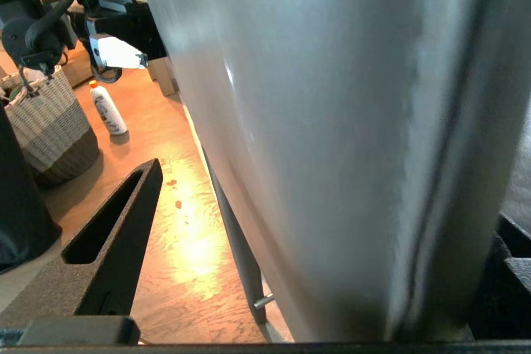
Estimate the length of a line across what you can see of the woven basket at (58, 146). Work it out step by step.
True size ≈ 36.0 cm
Edge pixels: (32, 92), (74, 177)
Size in pixels = √((74 - 32)² + (177 - 92)²) = 95 px
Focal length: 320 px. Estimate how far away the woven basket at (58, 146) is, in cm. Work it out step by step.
Distance = focal length × true size / size in pixels = 320 × 36.0 / 95 = 121.3 cm
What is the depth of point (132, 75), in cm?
207.8
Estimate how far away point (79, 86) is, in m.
2.03
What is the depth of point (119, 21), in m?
0.32
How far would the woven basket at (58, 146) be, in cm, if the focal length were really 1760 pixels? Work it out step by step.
Distance = focal length × true size / size in pixels = 1760 × 36.0 / 95 = 666.9 cm
